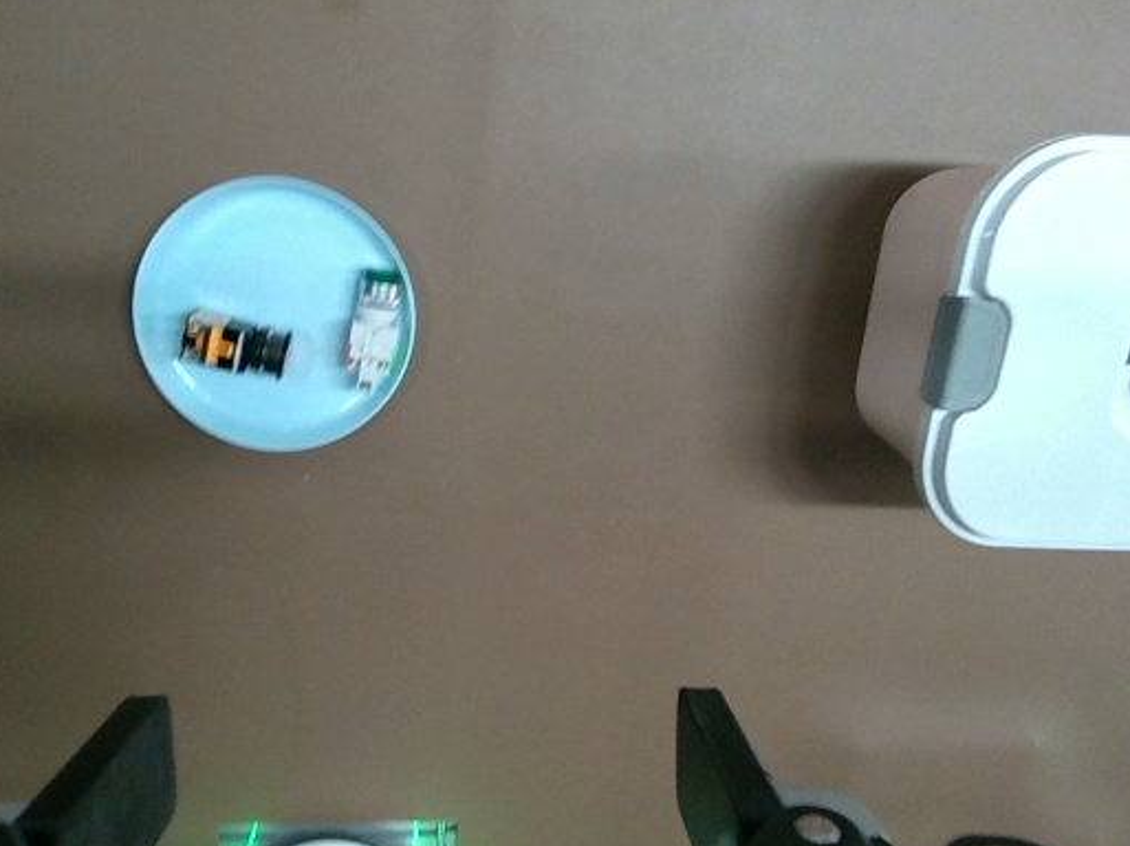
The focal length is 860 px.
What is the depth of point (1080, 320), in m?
0.467
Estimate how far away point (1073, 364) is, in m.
0.475
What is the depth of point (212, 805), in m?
0.690
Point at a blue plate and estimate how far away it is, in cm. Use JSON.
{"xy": [274, 250], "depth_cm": 56.7}
